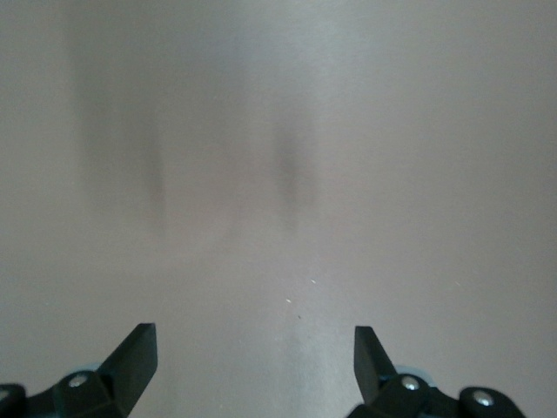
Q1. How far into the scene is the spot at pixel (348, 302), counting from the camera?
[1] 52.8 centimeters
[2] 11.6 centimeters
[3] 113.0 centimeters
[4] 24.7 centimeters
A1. 4

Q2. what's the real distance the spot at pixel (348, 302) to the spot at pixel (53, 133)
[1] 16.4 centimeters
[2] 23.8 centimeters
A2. 2

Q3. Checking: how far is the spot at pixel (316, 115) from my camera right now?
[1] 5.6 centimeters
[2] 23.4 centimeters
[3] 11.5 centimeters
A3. 2

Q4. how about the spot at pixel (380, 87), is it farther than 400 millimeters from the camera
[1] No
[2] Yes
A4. 1

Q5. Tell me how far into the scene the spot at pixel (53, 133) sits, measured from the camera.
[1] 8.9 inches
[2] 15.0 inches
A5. 1

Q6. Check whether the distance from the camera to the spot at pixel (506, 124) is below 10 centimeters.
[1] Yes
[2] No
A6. 2

